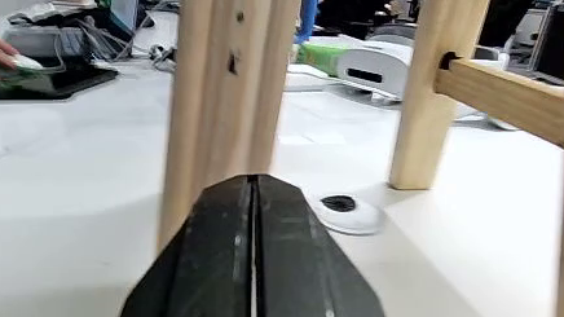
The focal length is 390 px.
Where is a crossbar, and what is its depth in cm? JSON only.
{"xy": [506, 92], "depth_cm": 22.2}
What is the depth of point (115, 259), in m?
0.234
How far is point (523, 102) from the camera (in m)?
0.208
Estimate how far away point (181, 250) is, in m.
0.068
